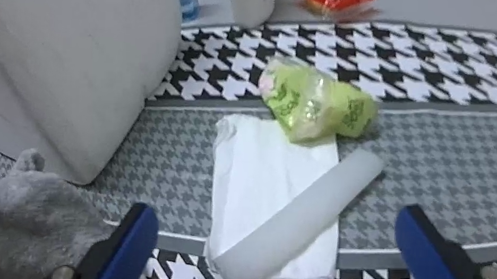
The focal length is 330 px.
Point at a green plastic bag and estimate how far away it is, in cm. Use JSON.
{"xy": [311, 105], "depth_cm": 19.0}
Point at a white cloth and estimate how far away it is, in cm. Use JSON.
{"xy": [258, 169], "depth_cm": 18.6}
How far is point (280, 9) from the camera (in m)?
0.352
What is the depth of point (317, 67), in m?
0.267
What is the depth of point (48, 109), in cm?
15.4
